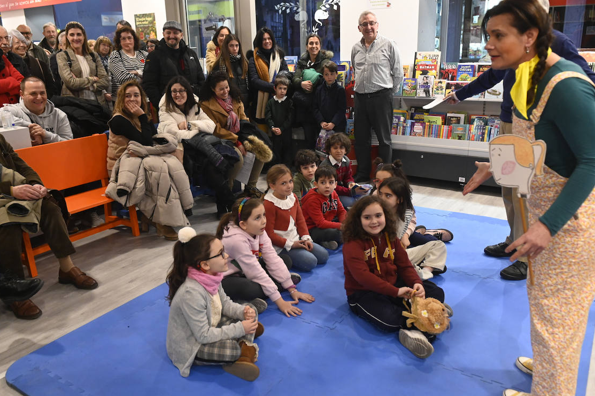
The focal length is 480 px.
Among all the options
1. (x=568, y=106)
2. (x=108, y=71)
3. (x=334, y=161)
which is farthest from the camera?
(x=108, y=71)

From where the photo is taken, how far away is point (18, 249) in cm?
306

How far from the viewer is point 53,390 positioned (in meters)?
2.33

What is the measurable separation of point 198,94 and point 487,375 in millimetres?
4191

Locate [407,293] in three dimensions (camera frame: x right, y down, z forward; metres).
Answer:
(0.60, 0.52, 2.66)

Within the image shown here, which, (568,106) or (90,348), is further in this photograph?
(90,348)

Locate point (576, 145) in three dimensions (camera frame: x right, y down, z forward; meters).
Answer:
(0.93, -0.18, 1.62)

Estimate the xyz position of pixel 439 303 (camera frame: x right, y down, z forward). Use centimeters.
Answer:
(75, 56, 257)

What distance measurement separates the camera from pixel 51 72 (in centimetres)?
546

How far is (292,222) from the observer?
3545 mm

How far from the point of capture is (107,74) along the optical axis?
17.6ft

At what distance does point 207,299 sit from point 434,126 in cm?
401

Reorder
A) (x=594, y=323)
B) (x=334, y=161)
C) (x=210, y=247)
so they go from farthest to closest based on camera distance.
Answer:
(x=334, y=161) > (x=594, y=323) > (x=210, y=247)

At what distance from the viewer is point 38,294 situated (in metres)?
3.33

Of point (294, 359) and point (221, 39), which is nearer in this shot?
point (294, 359)

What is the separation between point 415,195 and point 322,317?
2736mm

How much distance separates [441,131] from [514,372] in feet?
11.7

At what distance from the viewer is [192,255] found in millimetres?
2306

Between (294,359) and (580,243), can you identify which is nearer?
(580,243)

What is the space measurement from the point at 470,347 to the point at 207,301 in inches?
56.0

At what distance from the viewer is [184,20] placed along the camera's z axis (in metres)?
7.46

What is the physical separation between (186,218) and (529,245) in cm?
325

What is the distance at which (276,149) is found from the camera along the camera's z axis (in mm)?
5974
